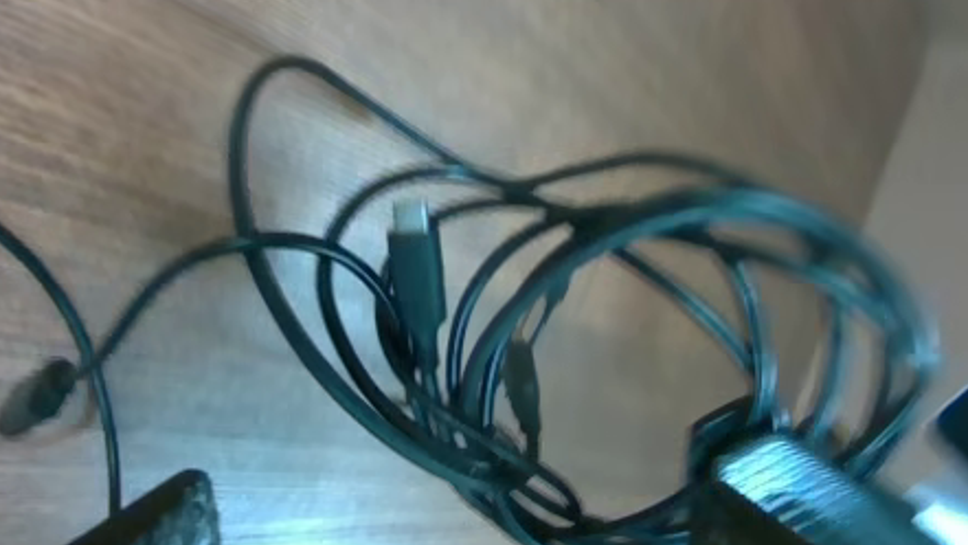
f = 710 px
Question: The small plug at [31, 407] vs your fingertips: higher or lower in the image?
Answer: higher

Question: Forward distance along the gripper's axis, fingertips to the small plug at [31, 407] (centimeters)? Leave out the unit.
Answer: 10

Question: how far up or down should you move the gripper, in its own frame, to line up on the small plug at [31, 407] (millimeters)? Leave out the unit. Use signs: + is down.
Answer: 60

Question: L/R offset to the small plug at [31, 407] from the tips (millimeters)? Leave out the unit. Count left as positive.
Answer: 128

